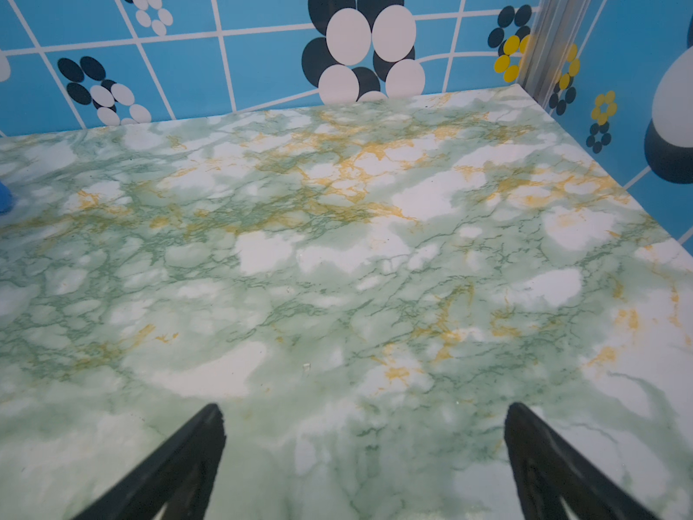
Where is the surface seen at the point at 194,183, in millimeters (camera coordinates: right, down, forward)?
(-152, -72, 290)

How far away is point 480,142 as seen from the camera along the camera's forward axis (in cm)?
31.5

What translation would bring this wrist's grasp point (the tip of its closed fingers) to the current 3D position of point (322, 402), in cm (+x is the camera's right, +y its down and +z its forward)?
(-1.4, 2.4, 6.7)

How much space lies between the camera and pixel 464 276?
0.691 feet

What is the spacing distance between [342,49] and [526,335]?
0.37 meters

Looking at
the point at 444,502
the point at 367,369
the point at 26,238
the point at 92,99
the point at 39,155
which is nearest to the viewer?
the point at 444,502

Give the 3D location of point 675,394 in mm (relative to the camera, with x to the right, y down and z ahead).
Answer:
(180, 68, 160)

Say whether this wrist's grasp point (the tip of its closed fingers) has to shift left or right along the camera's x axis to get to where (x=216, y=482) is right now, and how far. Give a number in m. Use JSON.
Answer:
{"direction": "left", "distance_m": 0.064}

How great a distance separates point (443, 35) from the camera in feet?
1.22

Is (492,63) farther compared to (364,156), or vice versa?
(492,63)

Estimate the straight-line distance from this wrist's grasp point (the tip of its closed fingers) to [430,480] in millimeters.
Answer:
77

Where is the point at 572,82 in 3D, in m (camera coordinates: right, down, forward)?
(0.293, -0.216, 0.376)

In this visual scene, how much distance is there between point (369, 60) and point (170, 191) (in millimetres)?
292

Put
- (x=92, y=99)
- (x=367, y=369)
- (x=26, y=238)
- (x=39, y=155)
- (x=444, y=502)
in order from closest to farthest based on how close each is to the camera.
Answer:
(x=444, y=502) → (x=367, y=369) → (x=26, y=238) → (x=39, y=155) → (x=92, y=99)

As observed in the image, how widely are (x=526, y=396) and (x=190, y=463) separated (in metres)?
0.16

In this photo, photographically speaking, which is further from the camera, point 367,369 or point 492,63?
point 492,63

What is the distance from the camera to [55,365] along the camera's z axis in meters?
0.18

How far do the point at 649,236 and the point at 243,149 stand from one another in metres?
0.38

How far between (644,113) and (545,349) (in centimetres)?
28.9

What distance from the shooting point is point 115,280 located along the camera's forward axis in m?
0.22

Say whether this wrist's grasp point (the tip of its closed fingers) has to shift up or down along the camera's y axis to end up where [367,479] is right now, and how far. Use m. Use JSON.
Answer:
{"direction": "down", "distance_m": 0.049}

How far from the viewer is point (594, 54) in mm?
341

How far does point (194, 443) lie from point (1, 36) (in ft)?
1.66

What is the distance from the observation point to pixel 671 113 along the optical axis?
10.69 inches

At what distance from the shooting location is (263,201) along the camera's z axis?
269 mm

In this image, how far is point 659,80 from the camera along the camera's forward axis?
27.8 centimetres
